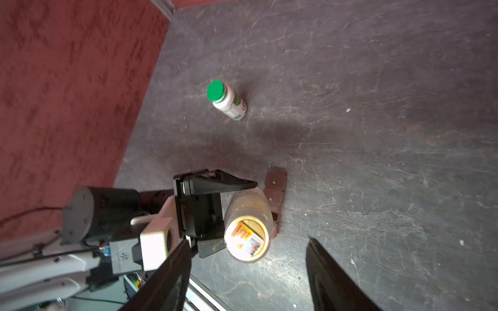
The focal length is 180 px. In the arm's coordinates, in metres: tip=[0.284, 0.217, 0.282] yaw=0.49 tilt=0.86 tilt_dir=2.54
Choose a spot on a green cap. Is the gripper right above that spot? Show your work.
Green cap: at (216, 94)
Where the gripper would land: (313, 215)
Gap right in the picture ≈ -0.142 m
Gap up in the picture ≈ 0.215 m
Picture right, in the arm's axes = (cos(yaw), sin(yaw)) = (cos(0.49), sin(0.49)) = (0.882, 0.471)
Picture up, in the arm's axes = (-sin(yaw), cos(yaw)) = (-0.471, 0.882)
Move = gap right × picture right + gap up × picture up = -0.142 × (0.882, 0.471) + 0.215 × (-0.471, 0.882) = (-0.227, 0.123) m
New position = tip + move = (0.284, 0.217) + (-0.227, 0.123) = (0.057, 0.340) m
Distance to move = √((-0.227)² + 0.123²) = 0.258 m
Lined up (within 0.02 m)? 0.258 ≥ 0.02, so no
